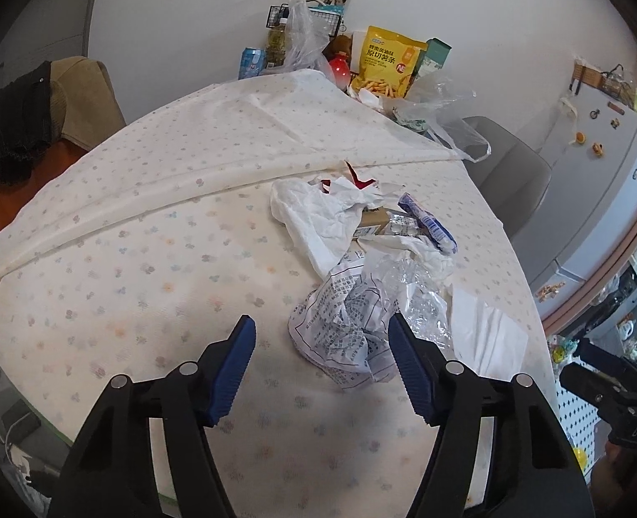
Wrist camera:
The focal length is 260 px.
closest to lens, pixel (201, 140) or pixel (233, 266): pixel (233, 266)
closest to lens, pixel (421, 167) or pixel (508, 318): pixel (508, 318)
closest to lens, pixel (229, 370) or pixel (206, 125): pixel (229, 370)
sensor-to-pixel (210, 180) distance: 220 millimeters
